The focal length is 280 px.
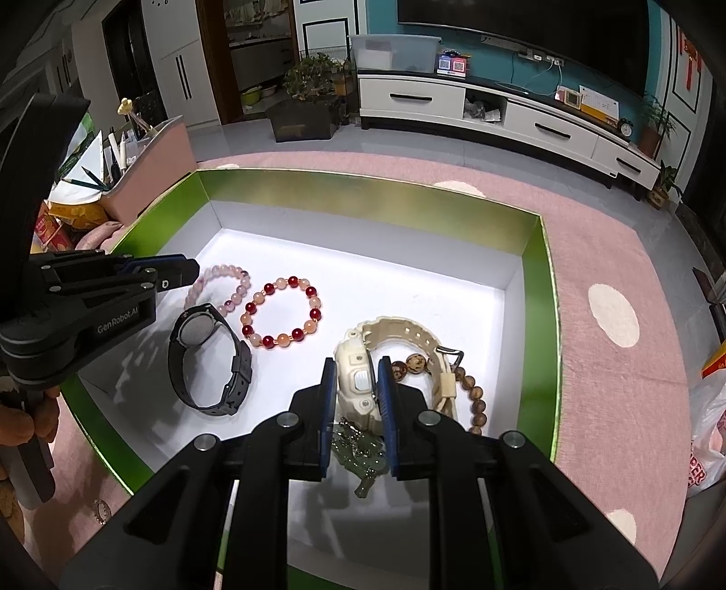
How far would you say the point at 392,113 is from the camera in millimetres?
1369

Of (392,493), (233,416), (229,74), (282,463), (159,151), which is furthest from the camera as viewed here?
(229,74)

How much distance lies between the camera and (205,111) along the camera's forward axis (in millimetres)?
1935

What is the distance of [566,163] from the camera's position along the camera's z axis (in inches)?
47.66

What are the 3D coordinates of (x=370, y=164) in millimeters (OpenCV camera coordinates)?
(14, -158, 315)

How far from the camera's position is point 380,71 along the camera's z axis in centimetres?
117.9

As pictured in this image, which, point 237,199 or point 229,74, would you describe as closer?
point 237,199

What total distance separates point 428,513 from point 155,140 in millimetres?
513

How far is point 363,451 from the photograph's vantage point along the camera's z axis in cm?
12.4

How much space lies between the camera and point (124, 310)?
8.6 cm

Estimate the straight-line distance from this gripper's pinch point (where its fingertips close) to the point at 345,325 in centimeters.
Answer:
5.8

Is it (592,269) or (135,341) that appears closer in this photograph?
(135,341)

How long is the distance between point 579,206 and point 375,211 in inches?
11.39

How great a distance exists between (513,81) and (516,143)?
1.542 feet

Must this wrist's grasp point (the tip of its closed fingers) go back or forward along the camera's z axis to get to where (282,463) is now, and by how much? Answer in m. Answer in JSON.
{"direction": "back", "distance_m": 0.069}

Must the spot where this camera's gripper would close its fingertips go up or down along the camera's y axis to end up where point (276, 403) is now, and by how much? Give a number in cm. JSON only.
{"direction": "down", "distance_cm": 2.8}

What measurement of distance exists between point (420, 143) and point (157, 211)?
1504 mm

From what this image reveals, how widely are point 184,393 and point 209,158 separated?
6.244 feet

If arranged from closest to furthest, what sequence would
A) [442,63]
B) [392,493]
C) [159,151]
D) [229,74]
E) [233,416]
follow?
[392,493]
[233,416]
[159,151]
[442,63]
[229,74]

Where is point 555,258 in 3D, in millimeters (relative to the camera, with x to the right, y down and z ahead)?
(184, -34, 214)

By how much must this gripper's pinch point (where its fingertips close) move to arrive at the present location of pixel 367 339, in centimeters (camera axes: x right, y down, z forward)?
(0.4, -1.1, 2.8)

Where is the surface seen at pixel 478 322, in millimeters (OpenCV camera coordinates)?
(81, 19, 178)

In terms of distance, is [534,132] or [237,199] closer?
[237,199]

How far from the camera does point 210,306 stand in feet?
0.552

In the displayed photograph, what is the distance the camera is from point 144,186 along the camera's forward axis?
12.01 inches

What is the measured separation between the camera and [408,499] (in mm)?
115

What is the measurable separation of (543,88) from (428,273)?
1.915 m
